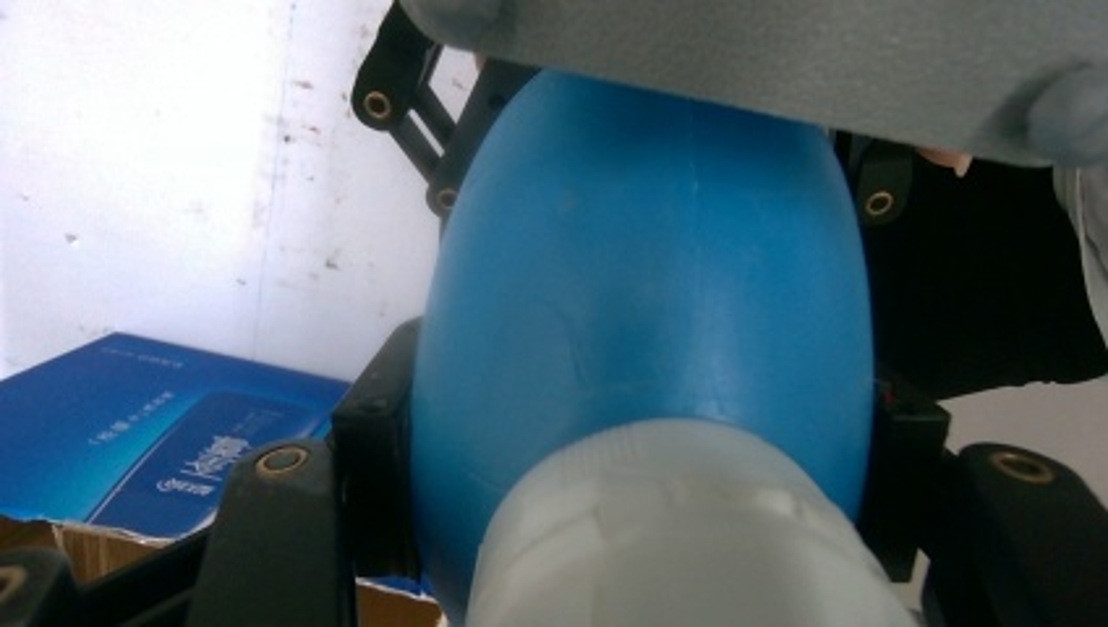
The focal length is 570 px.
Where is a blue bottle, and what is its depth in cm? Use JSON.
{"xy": [649, 293], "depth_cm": 6.7}
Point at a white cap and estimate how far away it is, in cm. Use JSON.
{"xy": [667, 529], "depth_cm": 5.0}
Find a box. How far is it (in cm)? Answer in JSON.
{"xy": [131, 419], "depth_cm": 28.1}
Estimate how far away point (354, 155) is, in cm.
33.0
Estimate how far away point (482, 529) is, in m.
0.07
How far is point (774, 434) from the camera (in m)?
0.07
